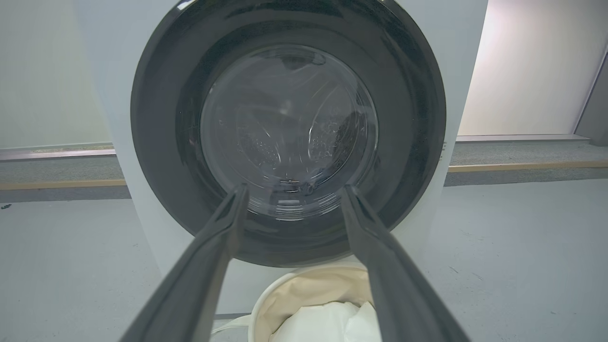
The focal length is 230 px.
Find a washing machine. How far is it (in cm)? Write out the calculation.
Position in the image: (294, 98)
Endpoints: (118, 156), (450, 156)
Span in pixels = 450 - 118 = 332 px
Physical span ≈ 58.2 cm
Distance = focal length * physical span / span in pixels = 230 * 58.2 / 332 = 40.3 cm
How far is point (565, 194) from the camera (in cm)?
107.8
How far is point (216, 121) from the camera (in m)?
0.40
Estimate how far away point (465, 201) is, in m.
1.07
